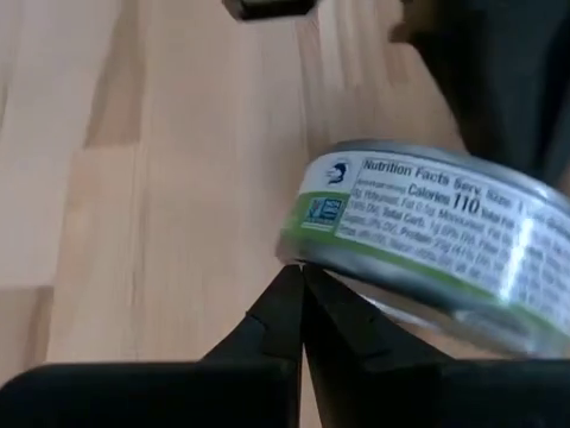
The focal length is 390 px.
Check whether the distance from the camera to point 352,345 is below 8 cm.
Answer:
yes
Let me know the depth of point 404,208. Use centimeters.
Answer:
8.8 cm
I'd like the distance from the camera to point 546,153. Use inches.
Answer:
4.5 in
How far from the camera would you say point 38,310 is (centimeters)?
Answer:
17.2 cm
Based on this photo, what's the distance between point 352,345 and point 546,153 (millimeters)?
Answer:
92 mm
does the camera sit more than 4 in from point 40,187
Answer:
yes
